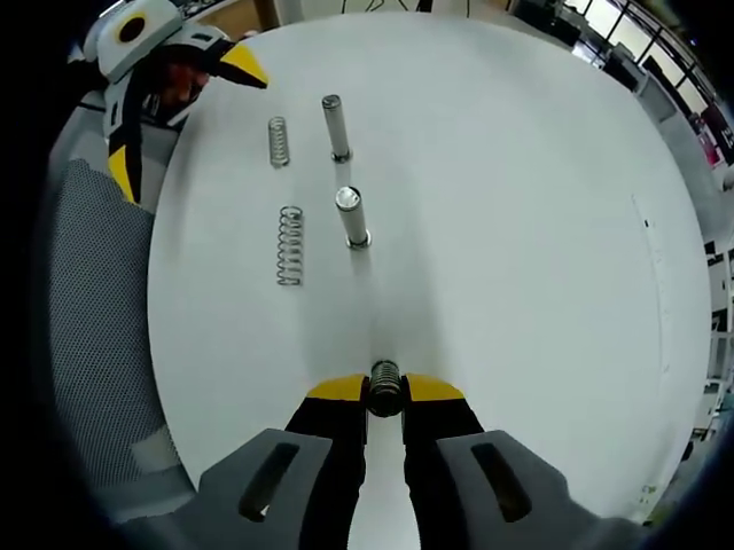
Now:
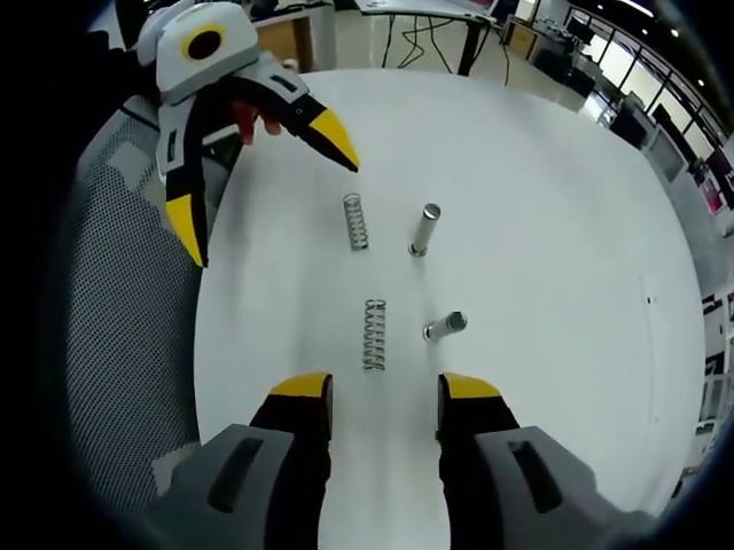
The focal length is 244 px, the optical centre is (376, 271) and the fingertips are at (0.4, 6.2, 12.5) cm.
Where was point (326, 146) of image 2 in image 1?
[238, 73]
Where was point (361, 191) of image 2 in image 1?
[287, 115]
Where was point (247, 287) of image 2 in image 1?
[187, 223]
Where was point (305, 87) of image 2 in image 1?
[220, 34]
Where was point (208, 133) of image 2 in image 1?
[147, 99]
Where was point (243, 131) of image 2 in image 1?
[180, 89]
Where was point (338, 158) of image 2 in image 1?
[250, 81]
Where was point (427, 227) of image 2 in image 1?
[334, 122]
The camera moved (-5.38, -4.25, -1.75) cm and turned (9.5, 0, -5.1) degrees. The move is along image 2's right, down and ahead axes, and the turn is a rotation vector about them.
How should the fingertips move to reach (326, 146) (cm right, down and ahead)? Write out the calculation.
Match in image 1: (238, 73)
Lens distortion: too large to triangulate
Depth ≈ 14.8 cm
Right of the camera ≈ -3.4 cm
Down from the camera ≈ -8.6 cm
From the fingertips = (right, down, depth) − fingertips = (-3.4, -8.6, 14.8) − (0.4, 6.2, 12.5) = (-3.8, -14.8, 2.3) cm
If I closed now, would that point be between the fingertips? no
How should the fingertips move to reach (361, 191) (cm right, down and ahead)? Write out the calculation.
Match in image 1: (287, 115)
Lens distortion: too large to triangulate
Depth ≈ 22.7 cm
Right of the camera ≈ -1.4 cm
Down from the camera ≈ -7.7 cm
From the fingertips = (right, down, depth) − fingertips = (-1.4, -7.7, 22.7) − (0.4, 6.2, 12.5) = (-1.8, -13.9, 10.2) cm
If I closed now, would that point be between the fingertips? no
